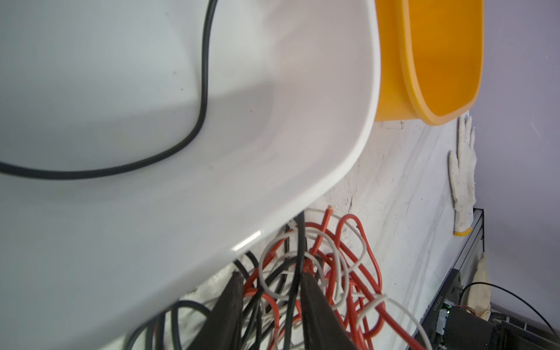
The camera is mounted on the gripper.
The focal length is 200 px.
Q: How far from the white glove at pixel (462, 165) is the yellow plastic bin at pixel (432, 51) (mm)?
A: 264
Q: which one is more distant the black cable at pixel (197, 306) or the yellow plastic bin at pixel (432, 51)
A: yellow plastic bin
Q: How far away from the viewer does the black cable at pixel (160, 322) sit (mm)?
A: 100
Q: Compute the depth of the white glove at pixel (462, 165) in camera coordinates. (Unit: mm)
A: 367
